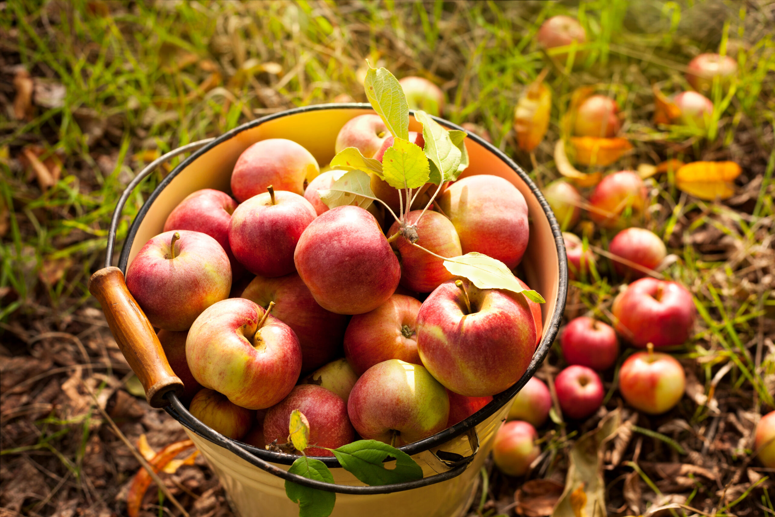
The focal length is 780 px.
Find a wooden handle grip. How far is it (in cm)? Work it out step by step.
Pixel: (134, 336)
Opposite edges: (100, 270), (168, 402)
Size in the image = √((168 - 100)² + (402 - 270)²) = 148 px
Actual size ≈ 9.3 cm
Distance = focal length × actual size / size in the image = 780 × 9.3 / 148 = 49.0 cm
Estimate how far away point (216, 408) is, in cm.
50.8
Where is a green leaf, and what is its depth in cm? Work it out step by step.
Pixel: (487, 273)
Opposite edges: (447, 259), (545, 300)
Size in the image = √((545 - 447)² + (300 - 259)²) = 106 px
Actual size ≈ 6.6 cm
Distance = focal length × actual size / size in the image = 780 × 6.6 / 106 = 48.6 cm
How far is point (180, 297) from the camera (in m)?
0.514
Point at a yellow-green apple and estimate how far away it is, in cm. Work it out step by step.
Pixel: (476, 337)
Opposite edges: (418, 312), (529, 360)
Size in the image = √((529 - 418)² + (360 - 312)²) = 121 px
Actual size ≈ 7.3 cm
Distance = focal length × actual size / size in the image = 780 × 7.3 / 121 = 47.1 cm
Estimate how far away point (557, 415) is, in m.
0.712
